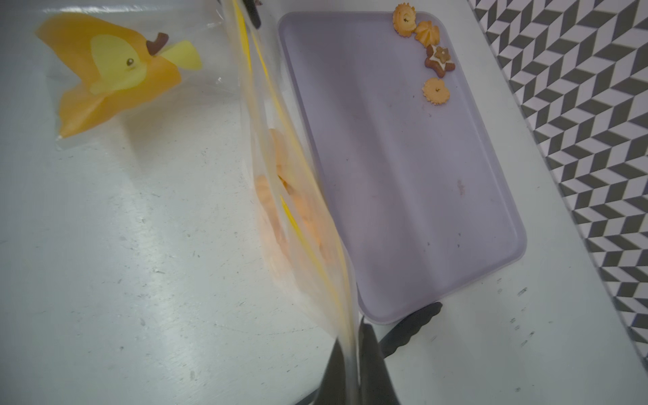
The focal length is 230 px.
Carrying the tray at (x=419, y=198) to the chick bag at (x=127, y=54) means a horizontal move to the left in the frame.
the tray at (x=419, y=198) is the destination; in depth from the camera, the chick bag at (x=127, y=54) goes farther
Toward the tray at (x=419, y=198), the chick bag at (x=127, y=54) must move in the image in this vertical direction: down.
